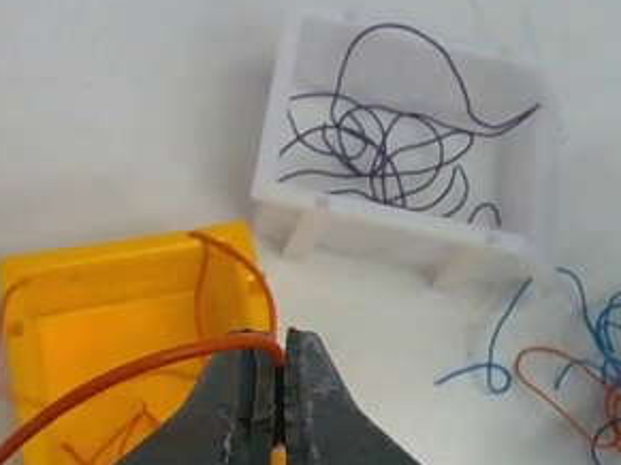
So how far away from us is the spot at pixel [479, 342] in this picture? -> 534 millimeters from the camera.
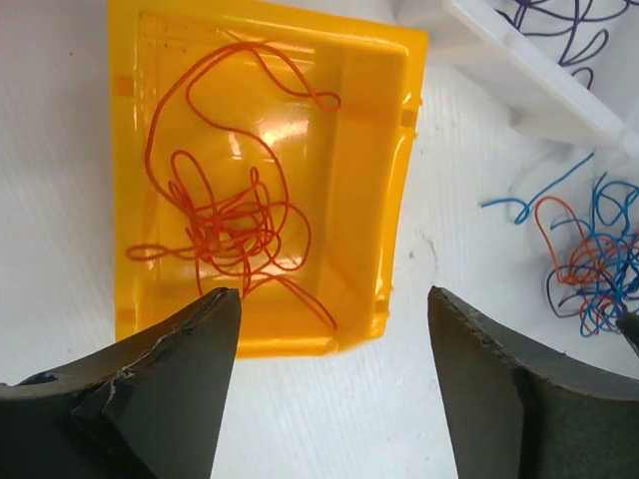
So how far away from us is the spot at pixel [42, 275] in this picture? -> 236 millimeters from the camera.
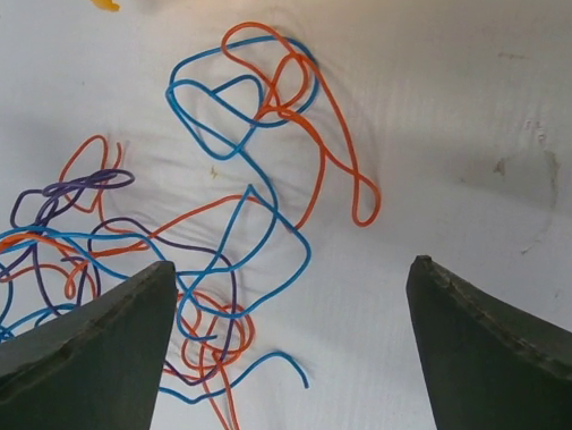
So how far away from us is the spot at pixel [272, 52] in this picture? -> 203 millimeters from the camera.
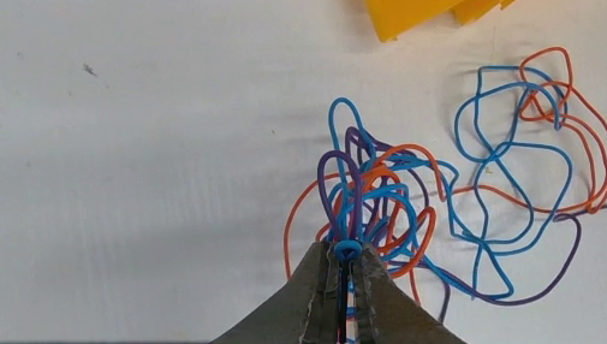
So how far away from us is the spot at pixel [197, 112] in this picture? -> 254 millimeters from the camera.
